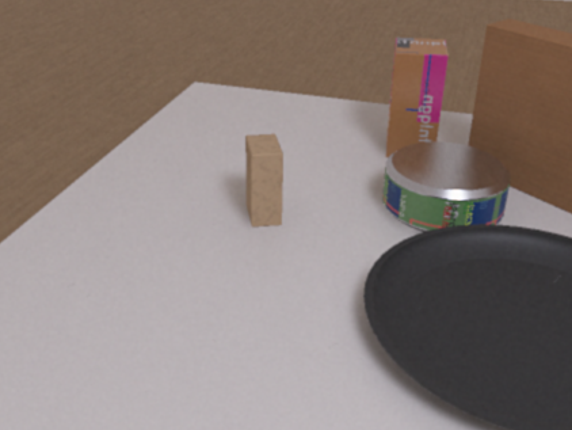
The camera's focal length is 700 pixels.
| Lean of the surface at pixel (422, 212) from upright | 0 deg |
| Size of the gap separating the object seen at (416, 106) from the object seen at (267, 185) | 12.1 cm |
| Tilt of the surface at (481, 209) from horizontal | 90 deg |
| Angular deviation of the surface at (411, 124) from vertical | 0 deg |
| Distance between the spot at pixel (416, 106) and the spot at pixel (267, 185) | 16.0 cm |
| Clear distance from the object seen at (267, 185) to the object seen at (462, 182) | 7.6 cm |
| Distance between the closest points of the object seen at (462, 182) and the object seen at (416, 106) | 3.4 cm |
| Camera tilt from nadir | 59 deg |
